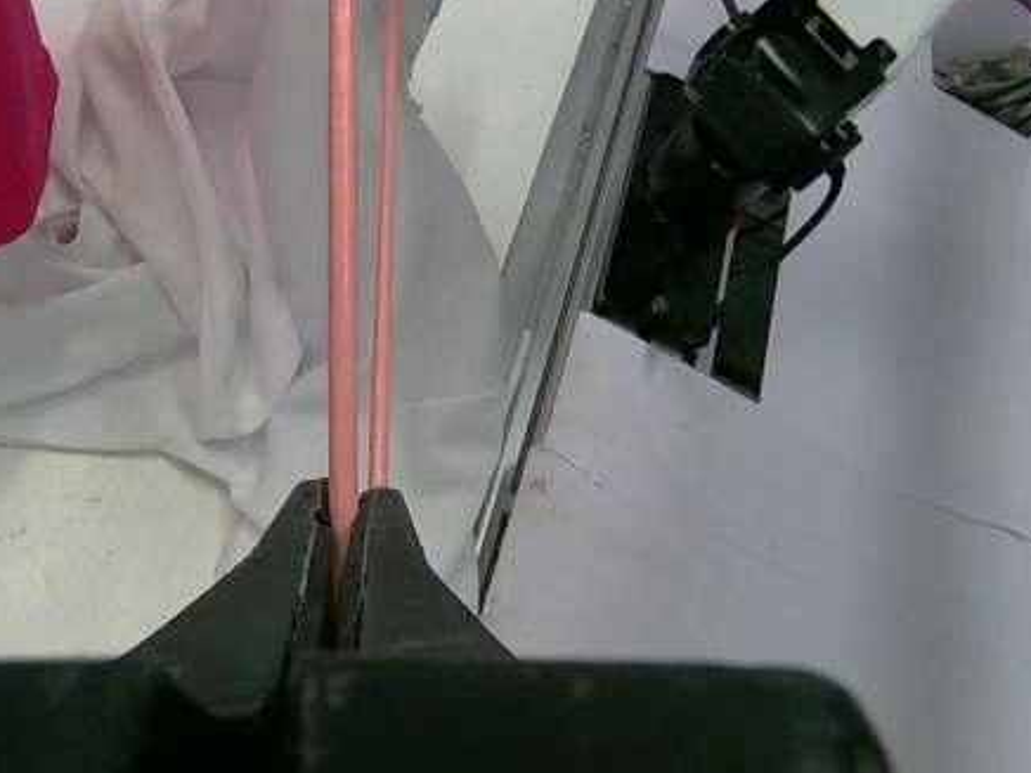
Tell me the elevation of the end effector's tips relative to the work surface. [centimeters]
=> 26 centimeters
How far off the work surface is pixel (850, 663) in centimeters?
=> 0 centimeters
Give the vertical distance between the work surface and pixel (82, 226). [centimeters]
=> 3 centimeters
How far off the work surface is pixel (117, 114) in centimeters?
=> 6 centimeters
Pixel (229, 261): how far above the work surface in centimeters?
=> 4 centimeters
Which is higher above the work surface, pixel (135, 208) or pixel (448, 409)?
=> pixel (135, 208)
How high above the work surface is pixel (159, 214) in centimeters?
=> 4 centimeters
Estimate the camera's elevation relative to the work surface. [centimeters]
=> 40 centimeters
